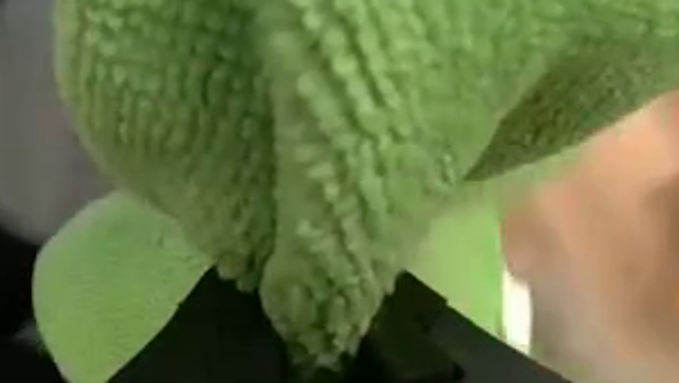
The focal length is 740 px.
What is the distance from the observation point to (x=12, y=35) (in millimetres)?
1812

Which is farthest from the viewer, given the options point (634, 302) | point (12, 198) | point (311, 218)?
point (12, 198)

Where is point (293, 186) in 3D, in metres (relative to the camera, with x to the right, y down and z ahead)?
(-0.005, -0.001, 0.077)

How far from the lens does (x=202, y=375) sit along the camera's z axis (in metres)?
0.062

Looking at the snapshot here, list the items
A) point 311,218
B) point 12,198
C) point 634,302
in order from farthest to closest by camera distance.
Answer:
point 12,198
point 634,302
point 311,218

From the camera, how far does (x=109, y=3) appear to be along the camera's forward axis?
7.7 cm

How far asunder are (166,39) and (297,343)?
0.036 m

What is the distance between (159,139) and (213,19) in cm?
1.6

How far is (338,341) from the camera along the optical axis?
81 mm

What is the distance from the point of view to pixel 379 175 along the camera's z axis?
79mm

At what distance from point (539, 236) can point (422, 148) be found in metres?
0.413

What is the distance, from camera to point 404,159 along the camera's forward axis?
0.081 m

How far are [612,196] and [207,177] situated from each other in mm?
420

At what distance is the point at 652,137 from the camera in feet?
1.514

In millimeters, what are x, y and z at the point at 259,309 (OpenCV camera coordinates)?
(-8, 12, 76)

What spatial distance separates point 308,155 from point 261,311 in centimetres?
1.7

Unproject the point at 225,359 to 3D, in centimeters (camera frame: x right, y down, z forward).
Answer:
(-1.0, 1.4, 6.4)

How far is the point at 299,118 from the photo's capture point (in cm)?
7.6

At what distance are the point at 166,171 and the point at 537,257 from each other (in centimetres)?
41.8

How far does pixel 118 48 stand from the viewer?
0.260ft

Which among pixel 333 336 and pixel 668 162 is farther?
pixel 668 162

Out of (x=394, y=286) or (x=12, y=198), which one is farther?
(x=12, y=198)
